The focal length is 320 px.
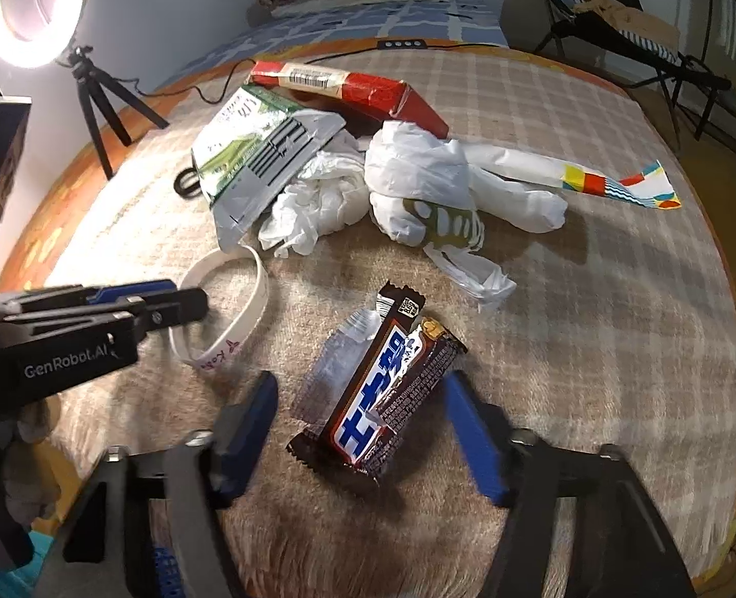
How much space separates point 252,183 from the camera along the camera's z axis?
0.509ft

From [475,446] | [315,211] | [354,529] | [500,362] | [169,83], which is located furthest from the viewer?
[169,83]

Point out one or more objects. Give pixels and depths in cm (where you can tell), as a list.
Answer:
- tripod (103, 102)
- colourful strip (646, 189)
- wristband (262, 281): 15.6 cm

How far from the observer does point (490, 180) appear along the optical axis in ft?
0.391

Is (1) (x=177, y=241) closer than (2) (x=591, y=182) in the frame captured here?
No

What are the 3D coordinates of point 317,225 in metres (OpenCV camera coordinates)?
(-0.026, -0.037, 0.156)

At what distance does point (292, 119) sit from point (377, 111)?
46mm

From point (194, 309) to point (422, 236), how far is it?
11.9cm

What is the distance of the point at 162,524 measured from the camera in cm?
10.7

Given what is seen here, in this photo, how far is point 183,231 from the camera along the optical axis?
201 mm

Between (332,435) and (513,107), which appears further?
(513,107)

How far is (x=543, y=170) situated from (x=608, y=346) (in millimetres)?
94

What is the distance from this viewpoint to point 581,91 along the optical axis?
250mm

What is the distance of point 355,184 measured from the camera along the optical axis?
0.152 metres

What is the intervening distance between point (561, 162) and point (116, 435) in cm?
29.6

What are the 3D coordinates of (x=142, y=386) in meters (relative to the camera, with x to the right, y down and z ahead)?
(-0.134, 0.053, 0.147)

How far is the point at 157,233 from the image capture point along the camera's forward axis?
20.7cm

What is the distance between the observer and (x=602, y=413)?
109 mm
